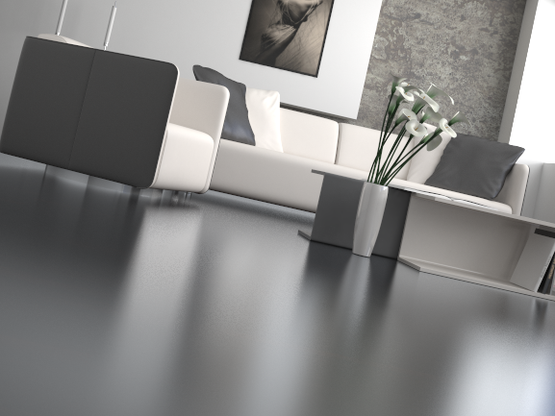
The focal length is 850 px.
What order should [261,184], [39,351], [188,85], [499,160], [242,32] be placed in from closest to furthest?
1. [39,351]
2. [188,85]
3. [261,184]
4. [499,160]
5. [242,32]

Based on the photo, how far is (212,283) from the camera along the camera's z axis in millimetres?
1962

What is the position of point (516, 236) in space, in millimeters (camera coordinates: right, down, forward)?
(1075, 121, 3993)

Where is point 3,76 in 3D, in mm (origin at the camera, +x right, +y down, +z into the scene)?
(-2475, -1178, 7411)

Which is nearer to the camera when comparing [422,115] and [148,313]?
[148,313]

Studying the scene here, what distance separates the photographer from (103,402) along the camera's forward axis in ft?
3.13

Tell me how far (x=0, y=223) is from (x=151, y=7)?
577 cm

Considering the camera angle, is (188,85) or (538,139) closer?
(188,85)

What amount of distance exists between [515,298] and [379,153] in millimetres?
799

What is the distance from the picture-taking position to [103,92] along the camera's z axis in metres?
4.03

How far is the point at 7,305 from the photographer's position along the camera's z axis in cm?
127

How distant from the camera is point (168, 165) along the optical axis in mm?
4078

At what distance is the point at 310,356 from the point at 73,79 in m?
2.96

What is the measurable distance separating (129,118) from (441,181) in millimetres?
2627

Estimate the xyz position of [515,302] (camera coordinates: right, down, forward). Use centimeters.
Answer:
(87, 34, 327)

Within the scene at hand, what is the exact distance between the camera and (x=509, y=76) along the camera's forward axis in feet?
27.3

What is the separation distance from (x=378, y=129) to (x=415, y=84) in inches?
22.2

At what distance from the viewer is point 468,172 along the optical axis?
5822 millimetres

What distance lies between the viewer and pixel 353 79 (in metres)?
7.84

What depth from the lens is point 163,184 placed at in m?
4.09

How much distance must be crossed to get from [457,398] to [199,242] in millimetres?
1433

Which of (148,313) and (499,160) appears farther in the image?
(499,160)

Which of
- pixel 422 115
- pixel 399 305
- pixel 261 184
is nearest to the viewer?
pixel 399 305
